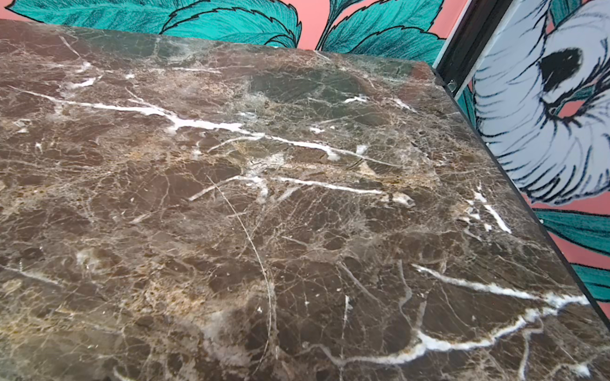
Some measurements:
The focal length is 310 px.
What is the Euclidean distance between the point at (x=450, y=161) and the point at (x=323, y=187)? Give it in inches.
5.0 inches.
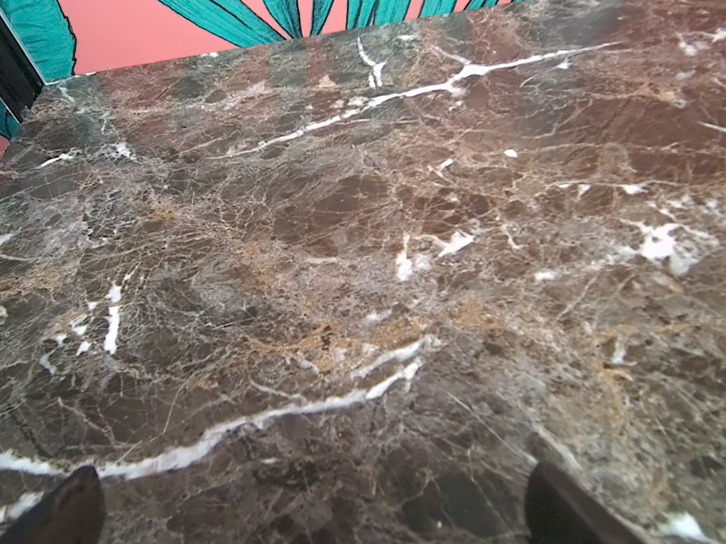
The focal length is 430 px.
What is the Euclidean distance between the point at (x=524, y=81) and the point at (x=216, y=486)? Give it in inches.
11.3 inches.
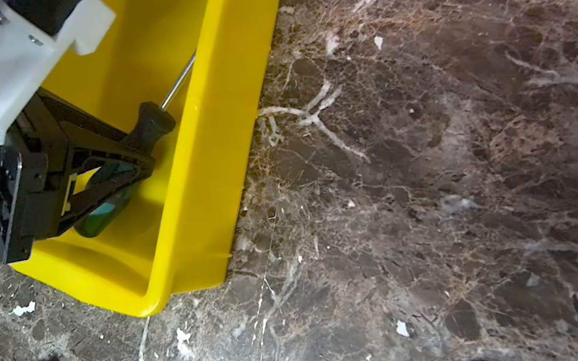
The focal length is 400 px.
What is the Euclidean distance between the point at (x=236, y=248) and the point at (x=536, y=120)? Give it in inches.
7.3 inches.
